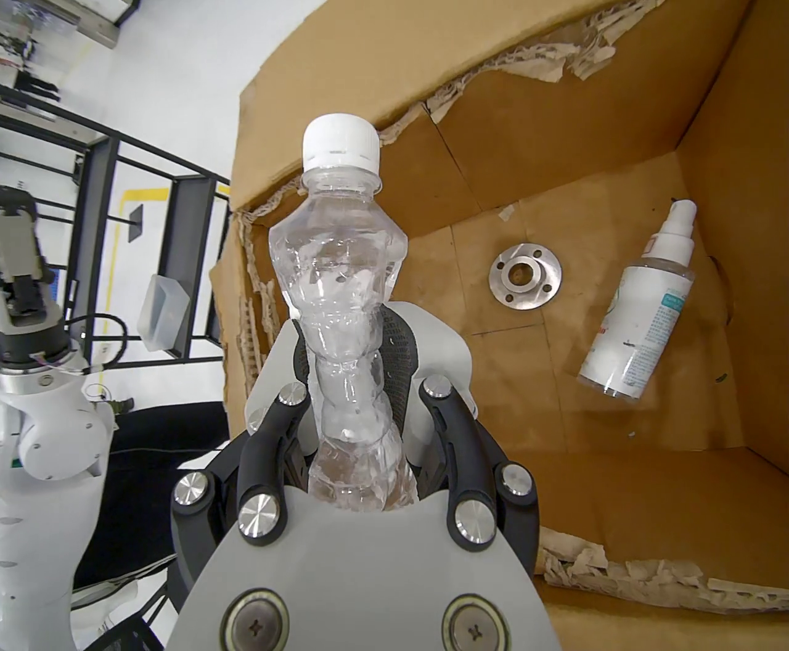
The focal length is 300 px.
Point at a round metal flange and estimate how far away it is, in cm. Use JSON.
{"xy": [524, 278], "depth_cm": 24.5}
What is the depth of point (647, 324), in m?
0.17
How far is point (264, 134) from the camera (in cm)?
20.8
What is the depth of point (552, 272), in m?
0.23
